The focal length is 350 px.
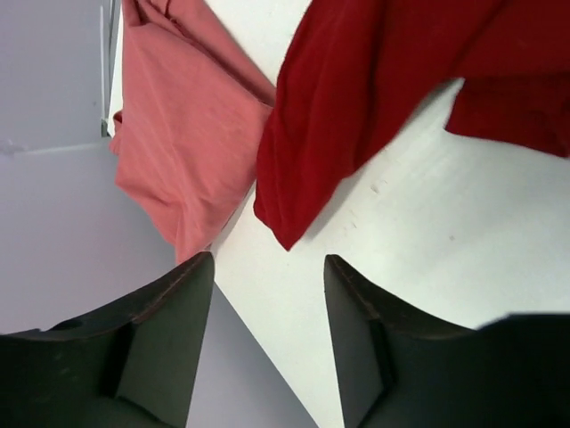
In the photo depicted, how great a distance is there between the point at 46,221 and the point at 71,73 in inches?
8.26

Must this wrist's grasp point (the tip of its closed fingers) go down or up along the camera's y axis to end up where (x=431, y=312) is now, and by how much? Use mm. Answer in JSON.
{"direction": "down", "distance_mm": 52}

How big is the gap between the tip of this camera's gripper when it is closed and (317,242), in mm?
171

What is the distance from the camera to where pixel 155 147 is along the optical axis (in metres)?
0.392

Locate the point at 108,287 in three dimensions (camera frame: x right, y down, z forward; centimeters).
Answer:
(-23.1, 9.1, 46.2)

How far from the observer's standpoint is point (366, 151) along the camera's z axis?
0.234 metres

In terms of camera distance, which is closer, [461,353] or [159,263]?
[461,353]

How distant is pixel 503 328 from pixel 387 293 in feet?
0.199

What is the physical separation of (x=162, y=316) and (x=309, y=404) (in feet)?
1.265

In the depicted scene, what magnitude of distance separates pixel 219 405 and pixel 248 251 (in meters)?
0.206

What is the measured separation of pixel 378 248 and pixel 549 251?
109 mm

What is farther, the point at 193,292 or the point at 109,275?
the point at 109,275

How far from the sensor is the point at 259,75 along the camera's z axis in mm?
293

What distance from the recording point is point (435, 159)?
0.220m

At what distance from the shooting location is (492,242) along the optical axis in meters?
0.213

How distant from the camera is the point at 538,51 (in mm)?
145

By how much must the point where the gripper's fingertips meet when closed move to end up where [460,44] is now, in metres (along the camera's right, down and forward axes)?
(0.089, -0.098, 0.010)

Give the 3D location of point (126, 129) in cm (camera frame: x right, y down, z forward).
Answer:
(-19.4, -11.2, 43.2)

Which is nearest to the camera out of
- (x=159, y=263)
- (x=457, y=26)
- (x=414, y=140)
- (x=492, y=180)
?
(x=457, y=26)

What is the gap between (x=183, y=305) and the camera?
0.106 meters

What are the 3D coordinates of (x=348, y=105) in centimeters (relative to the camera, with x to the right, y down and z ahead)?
(4.0, -6.7, 20.5)

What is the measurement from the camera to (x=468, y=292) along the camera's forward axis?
0.234 meters

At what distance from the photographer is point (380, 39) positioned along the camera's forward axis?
185mm

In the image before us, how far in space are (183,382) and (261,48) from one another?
0.864 feet

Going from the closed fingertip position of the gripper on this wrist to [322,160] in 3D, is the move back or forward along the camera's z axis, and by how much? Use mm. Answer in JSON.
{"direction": "forward", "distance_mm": 81}

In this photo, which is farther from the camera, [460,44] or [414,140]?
[414,140]

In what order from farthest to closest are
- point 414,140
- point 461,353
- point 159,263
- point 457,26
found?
point 159,263 > point 414,140 > point 457,26 > point 461,353
